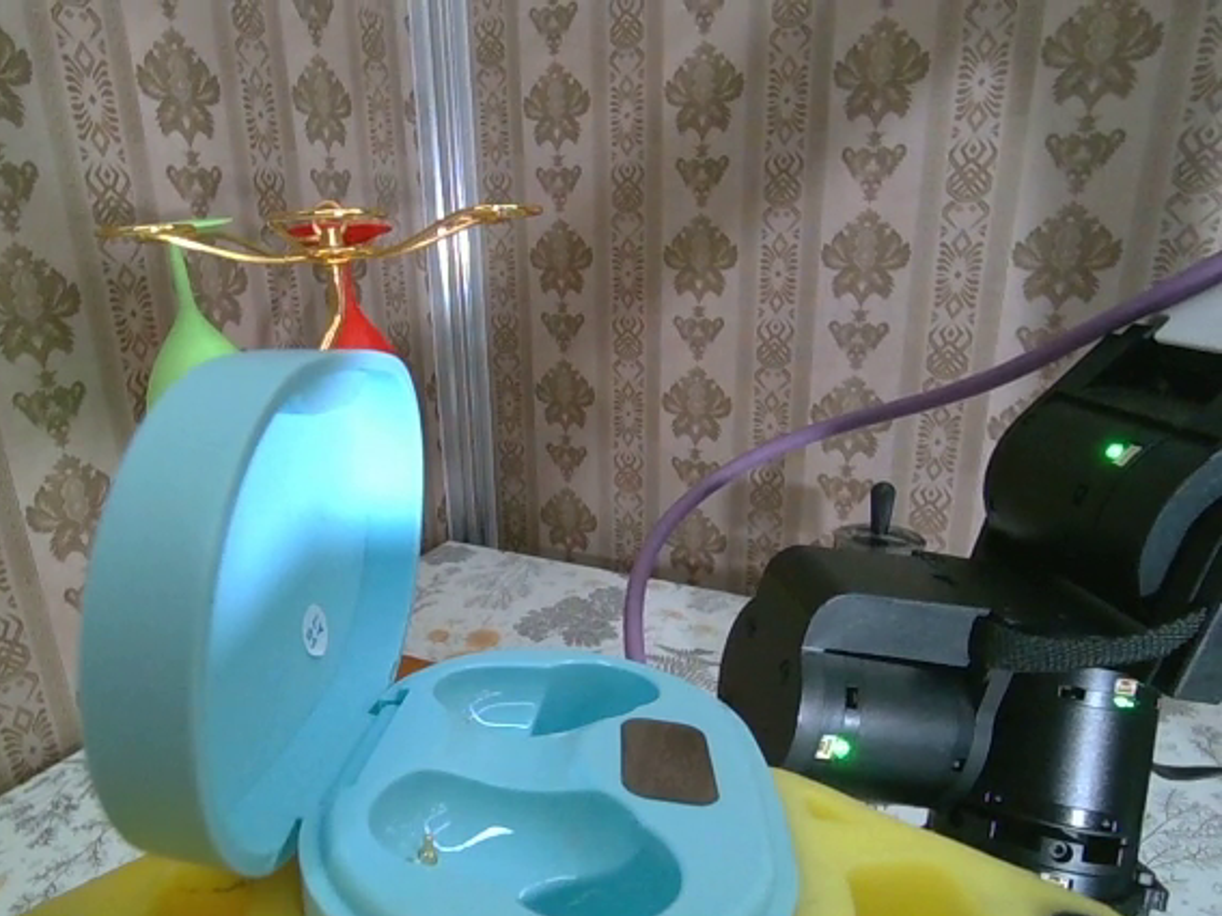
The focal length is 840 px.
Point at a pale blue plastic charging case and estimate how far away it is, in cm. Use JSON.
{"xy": [473, 820], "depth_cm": 7.1}
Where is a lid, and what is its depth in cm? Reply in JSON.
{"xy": [253, 572], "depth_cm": 6.9}
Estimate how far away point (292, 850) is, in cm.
6.5
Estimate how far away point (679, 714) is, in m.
0.086
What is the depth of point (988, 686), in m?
0.226
